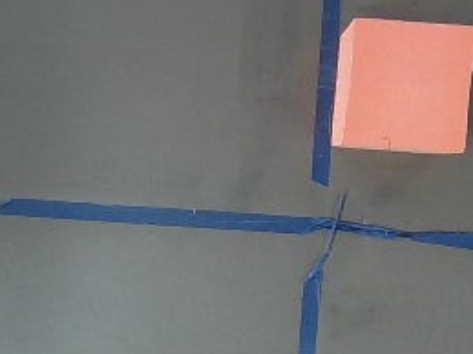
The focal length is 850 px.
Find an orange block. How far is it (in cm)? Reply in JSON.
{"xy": [404, 72], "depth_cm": 41.0}
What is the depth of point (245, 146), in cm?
47.4
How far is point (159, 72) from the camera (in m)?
0.468
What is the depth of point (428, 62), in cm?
40.9
